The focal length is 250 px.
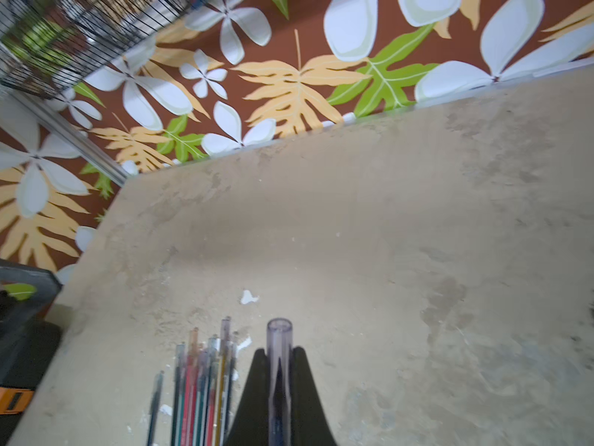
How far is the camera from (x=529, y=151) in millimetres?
347

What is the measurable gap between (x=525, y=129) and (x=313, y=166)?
0.30 metres

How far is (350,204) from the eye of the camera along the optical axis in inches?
15.76

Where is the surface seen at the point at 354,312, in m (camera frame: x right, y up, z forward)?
(0.069, -0.103, 0.318)

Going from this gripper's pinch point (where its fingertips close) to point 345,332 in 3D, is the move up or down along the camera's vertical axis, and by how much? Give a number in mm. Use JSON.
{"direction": "down", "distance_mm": 73}

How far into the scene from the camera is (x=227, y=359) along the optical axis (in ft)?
1.12

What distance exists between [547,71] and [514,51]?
5.7cm

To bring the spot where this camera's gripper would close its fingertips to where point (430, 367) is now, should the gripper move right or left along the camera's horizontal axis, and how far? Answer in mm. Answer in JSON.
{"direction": "right", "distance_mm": 141}

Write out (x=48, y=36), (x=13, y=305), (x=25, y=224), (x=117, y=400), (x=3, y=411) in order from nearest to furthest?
(x=13, y=305) < (x=117, y=400) < (x=3, y=411) < (x=48, y=36) < (x=25, y=224)

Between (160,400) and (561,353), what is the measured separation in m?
0.46

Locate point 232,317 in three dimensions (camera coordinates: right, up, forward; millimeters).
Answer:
(-99, -133, 372)

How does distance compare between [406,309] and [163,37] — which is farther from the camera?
[163,37]

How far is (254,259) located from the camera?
1.350 feet

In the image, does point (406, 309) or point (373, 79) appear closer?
point (406, 309)

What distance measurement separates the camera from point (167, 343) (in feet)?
1.28

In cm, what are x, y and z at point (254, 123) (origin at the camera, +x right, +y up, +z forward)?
(-10.0, 21.5, 57.1)

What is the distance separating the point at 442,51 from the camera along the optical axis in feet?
1.37

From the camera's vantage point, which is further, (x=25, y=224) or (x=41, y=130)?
(x=41, y=130)

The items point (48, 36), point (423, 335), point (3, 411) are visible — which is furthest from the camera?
point (48, 36)

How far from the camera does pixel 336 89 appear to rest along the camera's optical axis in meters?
0.48

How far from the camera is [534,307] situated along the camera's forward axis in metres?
0.27

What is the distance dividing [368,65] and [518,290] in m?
0.38

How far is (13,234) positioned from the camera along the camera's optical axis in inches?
21.54

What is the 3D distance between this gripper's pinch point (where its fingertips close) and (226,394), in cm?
28.4

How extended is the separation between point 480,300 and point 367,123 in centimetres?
32.4

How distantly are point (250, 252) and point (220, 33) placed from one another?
1.181 ft

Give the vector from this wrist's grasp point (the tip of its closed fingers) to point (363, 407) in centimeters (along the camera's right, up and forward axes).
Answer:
(7.6, -12.8, 17.2)
